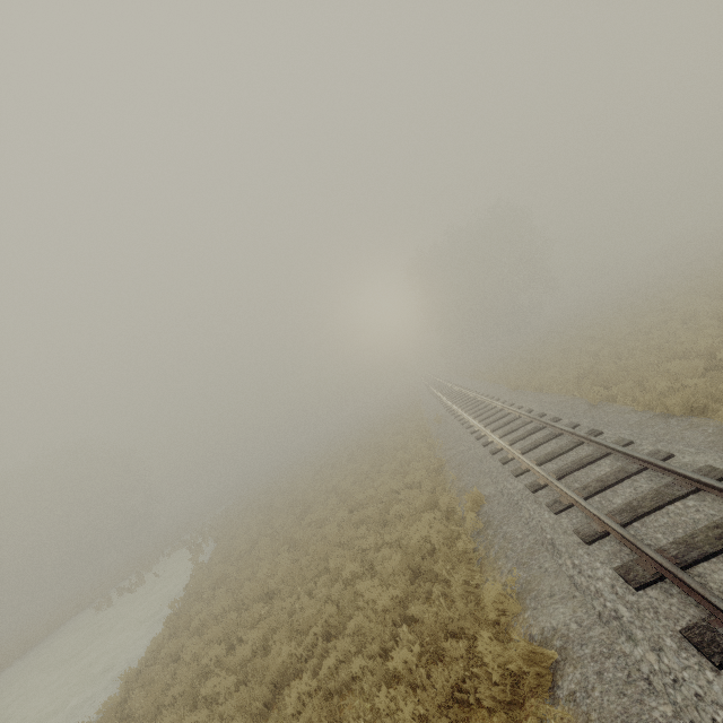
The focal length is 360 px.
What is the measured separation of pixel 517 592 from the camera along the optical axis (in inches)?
239

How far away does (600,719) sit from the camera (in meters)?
3.75

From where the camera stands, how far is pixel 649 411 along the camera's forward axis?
9.73m

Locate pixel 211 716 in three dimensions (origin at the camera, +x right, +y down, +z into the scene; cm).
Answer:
(-308, 732, 745)

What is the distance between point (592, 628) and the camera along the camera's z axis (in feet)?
15.4

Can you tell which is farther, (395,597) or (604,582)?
(395,597)

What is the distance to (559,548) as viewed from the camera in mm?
6273

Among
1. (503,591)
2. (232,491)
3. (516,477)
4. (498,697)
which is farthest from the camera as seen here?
(232,491)

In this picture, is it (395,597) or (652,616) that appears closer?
(652,616)

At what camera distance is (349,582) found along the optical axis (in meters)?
9.70

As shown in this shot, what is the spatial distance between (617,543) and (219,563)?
1891cm

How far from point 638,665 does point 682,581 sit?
1.09 metres

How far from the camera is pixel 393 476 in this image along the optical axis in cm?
1675

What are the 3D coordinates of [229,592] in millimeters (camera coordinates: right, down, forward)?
(-5248, 9211, 14414)

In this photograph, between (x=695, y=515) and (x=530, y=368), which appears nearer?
(x=695, y=515)

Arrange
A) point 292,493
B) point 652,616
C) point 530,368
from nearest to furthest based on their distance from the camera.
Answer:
point 652,616, point 530,368, point 292,493

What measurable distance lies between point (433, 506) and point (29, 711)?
19867mm

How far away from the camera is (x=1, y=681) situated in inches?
859

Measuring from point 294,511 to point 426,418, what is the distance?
1112 cm
